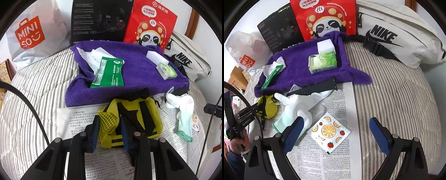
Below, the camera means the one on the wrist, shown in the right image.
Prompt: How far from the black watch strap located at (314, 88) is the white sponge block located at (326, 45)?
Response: 14.6 cm

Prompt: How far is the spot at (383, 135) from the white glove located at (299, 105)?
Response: 14.0 cm

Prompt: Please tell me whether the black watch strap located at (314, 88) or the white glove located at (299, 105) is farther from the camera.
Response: the black watch strap

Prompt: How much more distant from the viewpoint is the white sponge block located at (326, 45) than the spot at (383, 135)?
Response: 16.1 cm

